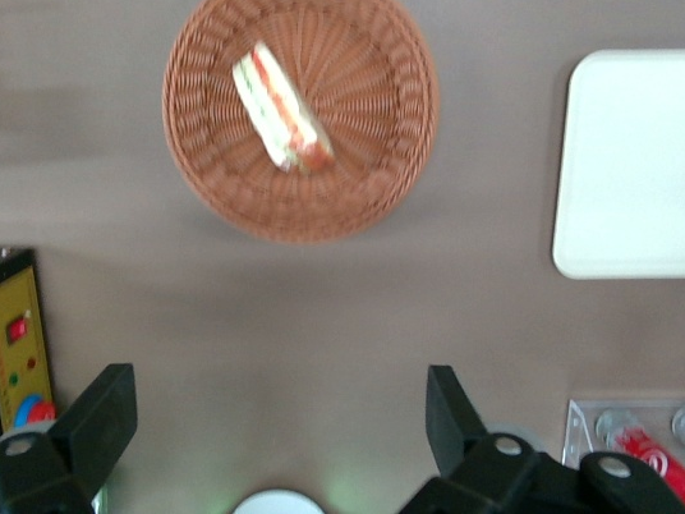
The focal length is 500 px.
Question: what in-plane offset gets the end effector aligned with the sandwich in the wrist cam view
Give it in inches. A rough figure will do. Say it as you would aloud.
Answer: Left one inch, up four inches

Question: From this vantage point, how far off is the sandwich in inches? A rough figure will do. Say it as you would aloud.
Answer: Twenty inches

